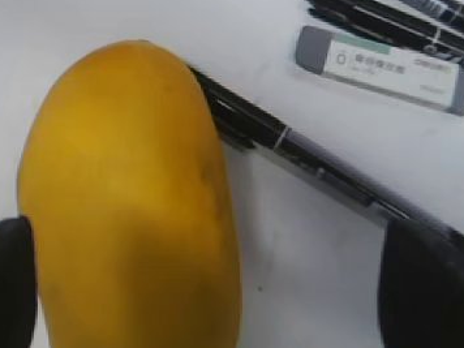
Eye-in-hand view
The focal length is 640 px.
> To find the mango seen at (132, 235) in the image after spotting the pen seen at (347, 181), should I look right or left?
left
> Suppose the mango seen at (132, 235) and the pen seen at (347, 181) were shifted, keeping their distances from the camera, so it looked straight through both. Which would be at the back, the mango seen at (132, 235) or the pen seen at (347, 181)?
the pen
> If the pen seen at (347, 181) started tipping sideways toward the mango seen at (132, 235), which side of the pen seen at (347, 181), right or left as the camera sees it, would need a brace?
left
